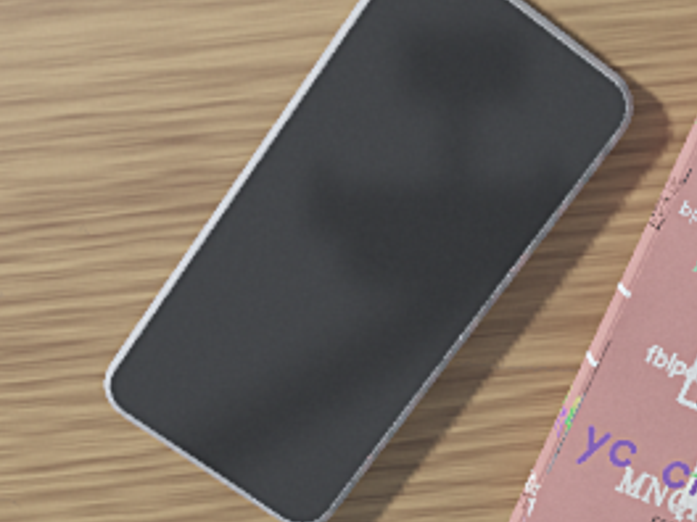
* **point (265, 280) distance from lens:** 273 mm
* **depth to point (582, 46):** 263 mm
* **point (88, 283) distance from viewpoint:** 287 mm
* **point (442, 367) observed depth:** 274 mm
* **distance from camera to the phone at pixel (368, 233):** 268 mm
